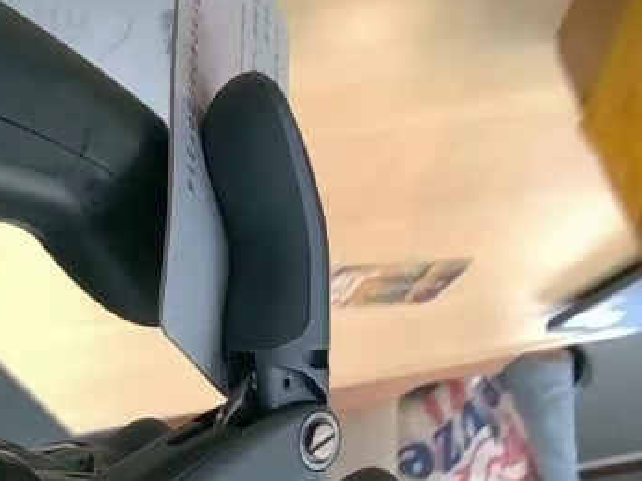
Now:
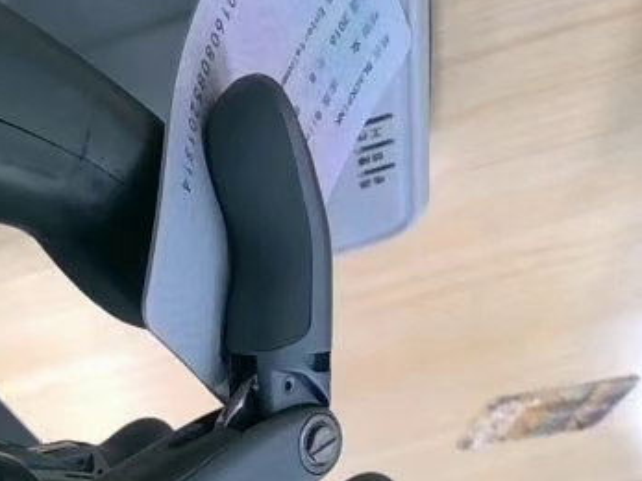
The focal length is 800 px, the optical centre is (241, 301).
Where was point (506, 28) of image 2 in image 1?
out of view
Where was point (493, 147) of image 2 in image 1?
[323, 41]
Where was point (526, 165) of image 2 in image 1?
[355, 61]
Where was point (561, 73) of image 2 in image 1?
out of view
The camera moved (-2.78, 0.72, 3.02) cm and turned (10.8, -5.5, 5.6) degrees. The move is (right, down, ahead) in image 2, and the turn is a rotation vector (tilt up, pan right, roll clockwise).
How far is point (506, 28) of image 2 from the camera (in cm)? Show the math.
In image 1: out of view, so can't triangulate
Estimated depth ≈ 19.3 cm
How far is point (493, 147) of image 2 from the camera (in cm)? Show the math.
In image 1: (323, 41)
Lens distortion: small
Without the rotation = (323, 41) rotated by (-10.8, 5.5, -5.6) degrees = (379, 187)
Shift in x = 379 − 493 = -114 px
Pixels from centre = 379 − 241 = 138 px
Depth = (focal length × move right − pixels from centre × move ahead) / shift = (800 × (-2.78) − 138 × 3.02) / (-114) = (-2224 − 416.76) / (-114) = -2640.76 / (-114) = 23.2 cm
